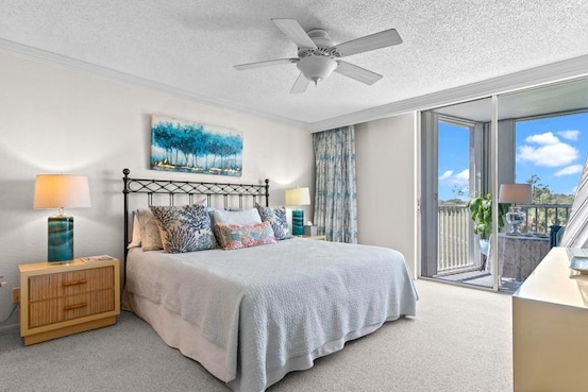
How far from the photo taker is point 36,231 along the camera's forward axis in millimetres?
2816

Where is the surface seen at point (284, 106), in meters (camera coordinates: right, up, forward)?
(-0.14, 1.26, 4.52)

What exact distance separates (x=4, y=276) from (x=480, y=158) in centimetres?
550

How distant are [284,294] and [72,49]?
2844mm

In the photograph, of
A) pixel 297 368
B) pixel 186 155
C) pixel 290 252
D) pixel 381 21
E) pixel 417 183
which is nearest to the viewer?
pixel 297 368

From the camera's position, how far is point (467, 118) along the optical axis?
462cm

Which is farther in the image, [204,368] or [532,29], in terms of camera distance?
[532,29]

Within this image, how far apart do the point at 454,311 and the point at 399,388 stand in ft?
5.38

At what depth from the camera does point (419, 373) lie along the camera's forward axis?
2050mm

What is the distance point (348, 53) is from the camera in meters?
2.38

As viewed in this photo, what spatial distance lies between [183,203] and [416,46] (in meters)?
2.98

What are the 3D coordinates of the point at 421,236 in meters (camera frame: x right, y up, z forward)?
(1.82, -0.59, 4.58)

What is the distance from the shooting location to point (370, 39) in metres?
2.20

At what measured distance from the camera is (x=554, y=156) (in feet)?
12.1

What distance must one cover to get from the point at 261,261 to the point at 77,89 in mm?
2511

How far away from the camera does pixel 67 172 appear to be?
9.90ft

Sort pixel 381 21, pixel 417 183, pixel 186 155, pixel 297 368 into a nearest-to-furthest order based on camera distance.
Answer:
pixel 297 368, pixel 381 21, pixel 186 155, pixel 417 183

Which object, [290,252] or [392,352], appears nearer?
[392,352]

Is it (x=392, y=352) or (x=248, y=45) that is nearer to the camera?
(x=392, y=352)

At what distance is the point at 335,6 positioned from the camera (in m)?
2.25

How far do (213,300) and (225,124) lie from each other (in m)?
2.90

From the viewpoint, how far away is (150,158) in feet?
11.8

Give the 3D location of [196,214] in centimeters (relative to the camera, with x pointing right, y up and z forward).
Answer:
(-100, -19, 319)
